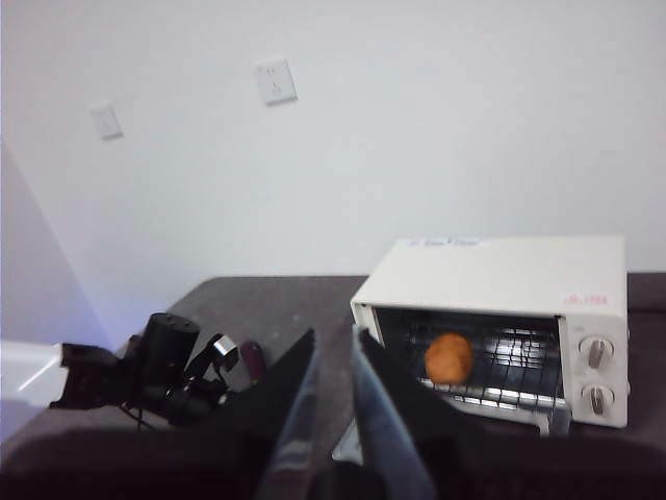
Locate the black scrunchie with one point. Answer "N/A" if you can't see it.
N/A
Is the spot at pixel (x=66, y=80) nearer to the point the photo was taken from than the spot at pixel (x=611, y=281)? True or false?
False.
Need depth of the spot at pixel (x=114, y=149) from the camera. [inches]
That's 51.9 inches.
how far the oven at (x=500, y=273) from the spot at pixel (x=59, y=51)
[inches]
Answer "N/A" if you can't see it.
Looks like 48.7 inches.
